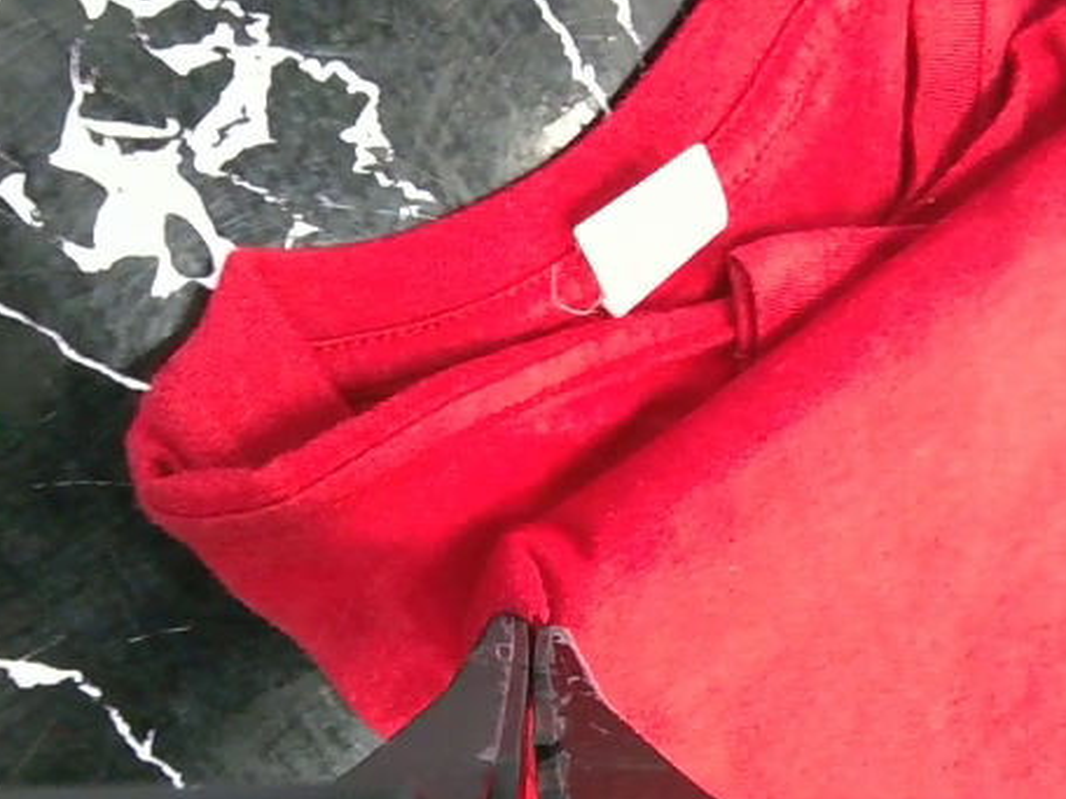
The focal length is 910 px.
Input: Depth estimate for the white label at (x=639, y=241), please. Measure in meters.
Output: Measured from the camera, the white label at (x=639, y=241) is 0.16 meters away.
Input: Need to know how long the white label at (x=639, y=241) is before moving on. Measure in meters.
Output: Lengthwise, the white label at (x=639, y=241) comes in at around 0.03 meters.
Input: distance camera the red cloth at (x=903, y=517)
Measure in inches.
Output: In this image, the depth of the red cloth at (x=903, y=517) is roughly 7 inches.
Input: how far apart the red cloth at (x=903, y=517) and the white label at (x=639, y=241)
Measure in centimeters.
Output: In the real scene, the red cloth at (x=903, y=517) and the white label at (x=639, y=241) are separated by 7 centimeters, point to point.
